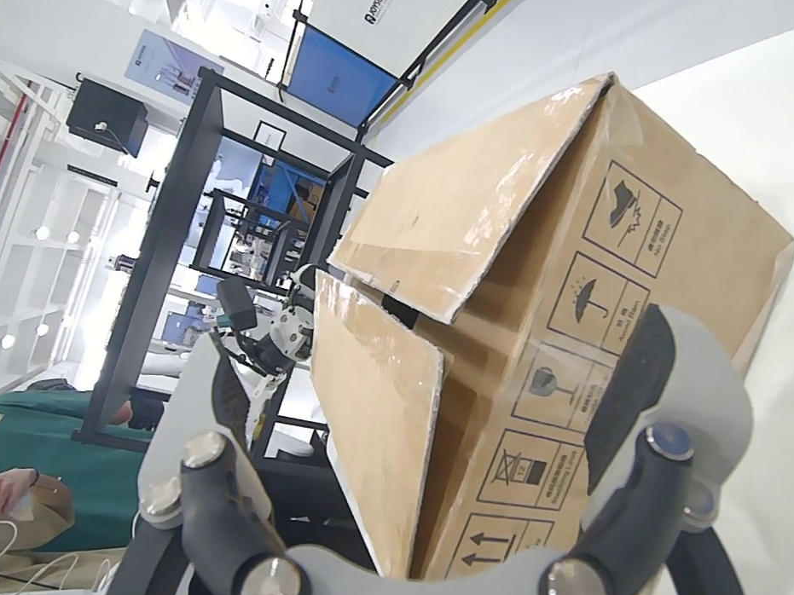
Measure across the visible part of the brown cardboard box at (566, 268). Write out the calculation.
Physical size: about 26.0 cm
Opposite edges: (345, 490), (689, 145)
Size in pixels = sqrt((689 - 345)^2 + (490 - 145)^2) = 487 px
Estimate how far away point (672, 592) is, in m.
0.235
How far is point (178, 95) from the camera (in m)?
2.878
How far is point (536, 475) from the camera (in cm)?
18.2
